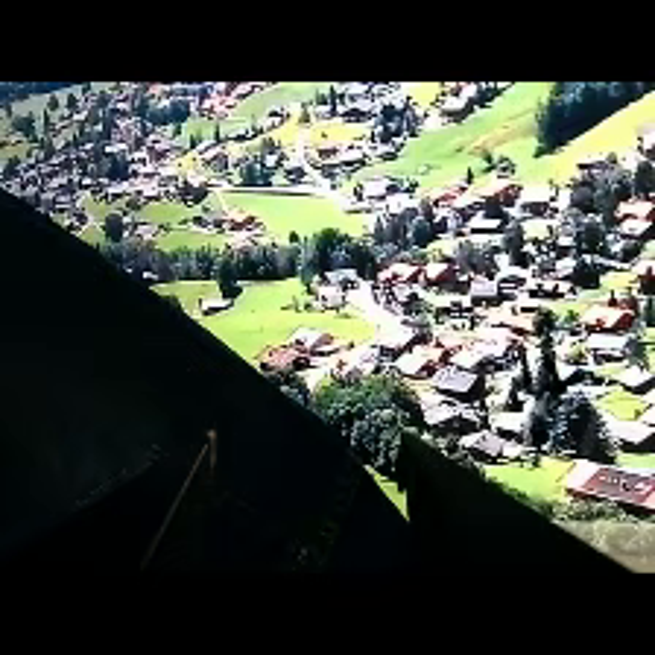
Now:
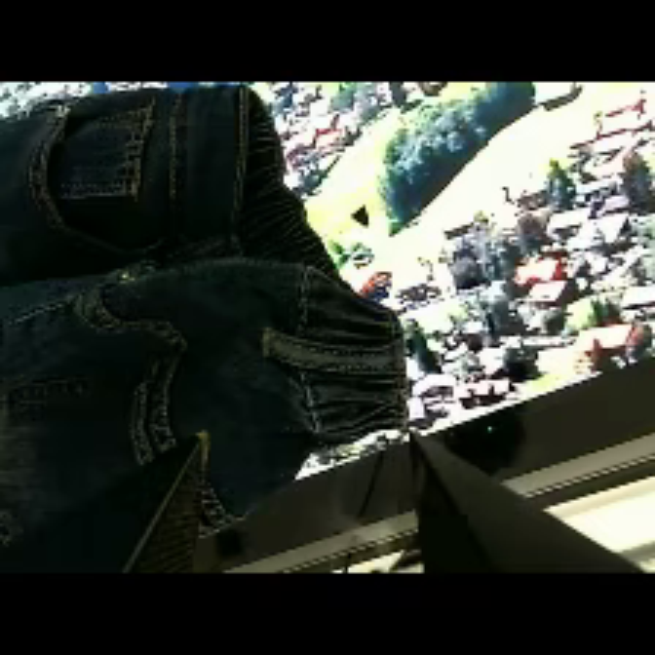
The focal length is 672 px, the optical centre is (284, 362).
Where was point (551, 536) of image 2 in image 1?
on the gripper
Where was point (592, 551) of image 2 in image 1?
on the gripper
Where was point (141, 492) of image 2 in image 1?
on the gripper
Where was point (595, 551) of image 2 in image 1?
on the gripper
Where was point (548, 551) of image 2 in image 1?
on the gripper
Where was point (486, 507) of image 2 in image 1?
on the gripper
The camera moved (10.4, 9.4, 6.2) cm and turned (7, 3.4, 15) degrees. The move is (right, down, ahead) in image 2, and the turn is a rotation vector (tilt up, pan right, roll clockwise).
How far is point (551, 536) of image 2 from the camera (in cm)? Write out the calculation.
Match in image 1: it moves with the camera, so can't triangulate
Depth by eye ≈ 11.2 cm
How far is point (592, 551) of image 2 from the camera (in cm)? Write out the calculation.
Match in image 1: it moves with the camera, so can't triangulate
Depth by eye ≈ 10.8 cm
